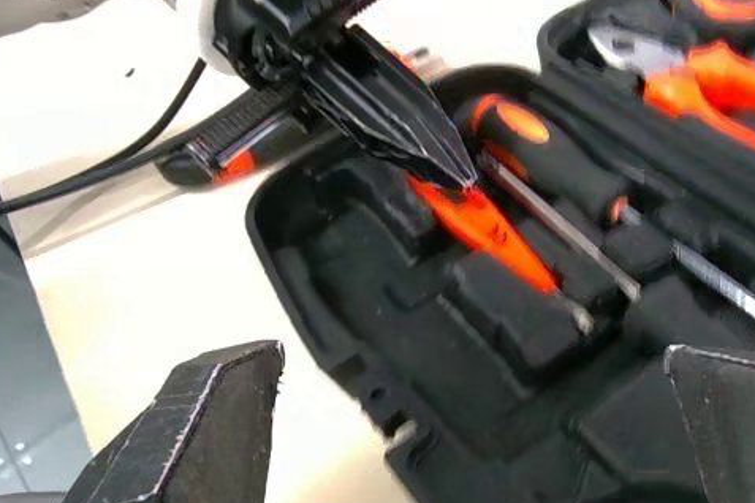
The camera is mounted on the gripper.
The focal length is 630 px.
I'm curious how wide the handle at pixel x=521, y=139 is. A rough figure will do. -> 24 millimetres.
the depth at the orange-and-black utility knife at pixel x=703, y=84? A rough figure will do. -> 247 millimetres.
